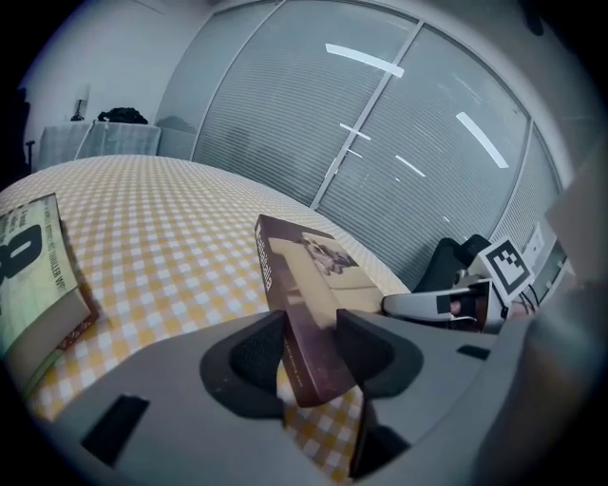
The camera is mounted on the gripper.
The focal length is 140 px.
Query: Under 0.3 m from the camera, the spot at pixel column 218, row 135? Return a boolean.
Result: False
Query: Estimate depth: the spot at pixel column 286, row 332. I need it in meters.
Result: 0.103 m
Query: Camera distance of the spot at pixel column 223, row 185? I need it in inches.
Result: 13.8 in
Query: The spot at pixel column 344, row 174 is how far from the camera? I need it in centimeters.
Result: 70.4 cm
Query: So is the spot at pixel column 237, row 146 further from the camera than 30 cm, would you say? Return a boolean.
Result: True
